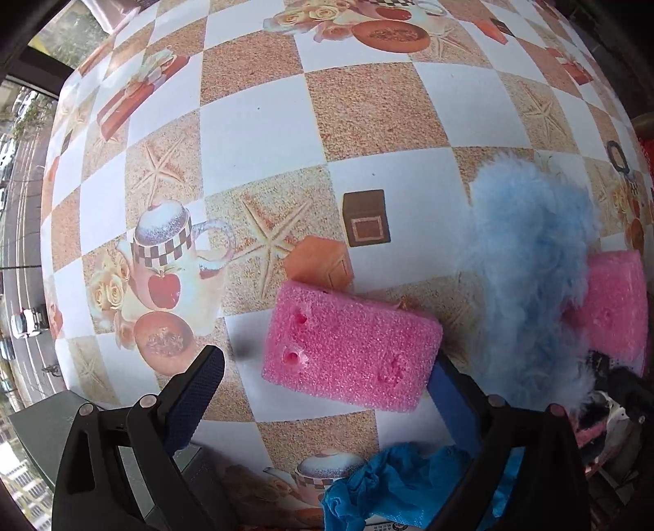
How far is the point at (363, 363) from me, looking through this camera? 9.2 cm
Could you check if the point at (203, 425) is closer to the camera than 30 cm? Yes
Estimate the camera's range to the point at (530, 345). 7.4 cm
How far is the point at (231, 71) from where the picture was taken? 11.0 cm
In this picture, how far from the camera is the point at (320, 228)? 11.2 cm
